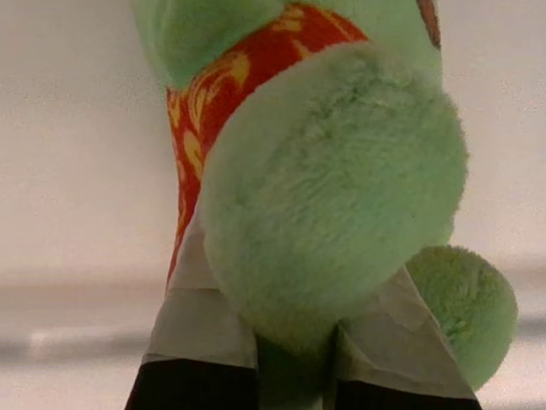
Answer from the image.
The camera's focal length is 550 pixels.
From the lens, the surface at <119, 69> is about 22 cm away.
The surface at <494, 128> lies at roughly 25 cm from the camera.
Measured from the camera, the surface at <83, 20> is 22 cm away.
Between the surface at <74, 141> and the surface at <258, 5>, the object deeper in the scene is the surface at <74, 141>.
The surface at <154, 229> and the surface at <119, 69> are 7 cm apart.
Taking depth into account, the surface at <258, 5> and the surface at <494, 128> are 16 cm apart.
